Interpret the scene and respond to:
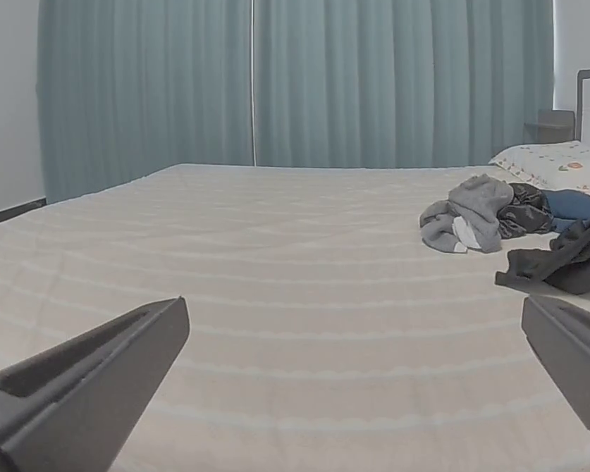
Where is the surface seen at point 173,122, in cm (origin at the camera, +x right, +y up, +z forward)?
(-73.1, 63.3, 205.8)

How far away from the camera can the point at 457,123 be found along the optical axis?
1.74 m

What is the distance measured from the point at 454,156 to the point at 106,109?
83.86 inches

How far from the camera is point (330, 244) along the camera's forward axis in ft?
2.60

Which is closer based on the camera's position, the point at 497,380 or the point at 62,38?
the point at 497,380

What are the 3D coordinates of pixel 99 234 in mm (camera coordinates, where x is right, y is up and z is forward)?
(-465, -15, 849)

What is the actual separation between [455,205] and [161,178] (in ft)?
3.83

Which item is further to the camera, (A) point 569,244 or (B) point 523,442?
(A) point 569,244

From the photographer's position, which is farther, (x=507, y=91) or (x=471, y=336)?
(x=507, y=91)

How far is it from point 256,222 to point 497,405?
0.70 metres

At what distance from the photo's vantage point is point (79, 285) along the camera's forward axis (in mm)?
623

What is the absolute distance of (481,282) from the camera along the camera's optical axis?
0.59 meters

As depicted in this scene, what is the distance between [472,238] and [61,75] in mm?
2634

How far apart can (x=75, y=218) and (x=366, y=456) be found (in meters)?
0.94

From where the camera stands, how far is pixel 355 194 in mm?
1183

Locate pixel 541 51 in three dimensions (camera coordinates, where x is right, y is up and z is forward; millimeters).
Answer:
(1339, 934, 1511)

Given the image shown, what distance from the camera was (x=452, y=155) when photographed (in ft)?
5.94

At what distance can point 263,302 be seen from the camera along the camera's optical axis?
0.59m

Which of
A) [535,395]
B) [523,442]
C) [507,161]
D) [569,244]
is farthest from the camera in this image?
[507,161]

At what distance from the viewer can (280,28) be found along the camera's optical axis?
5.709 ft

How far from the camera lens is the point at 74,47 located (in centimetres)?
203.3

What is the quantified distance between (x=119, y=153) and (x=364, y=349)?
87.04 inches

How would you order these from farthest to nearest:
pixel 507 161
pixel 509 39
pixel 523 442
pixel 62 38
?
pixel 62 38 > pixel 509 39 > pixel 507 161 > pixel 523 442
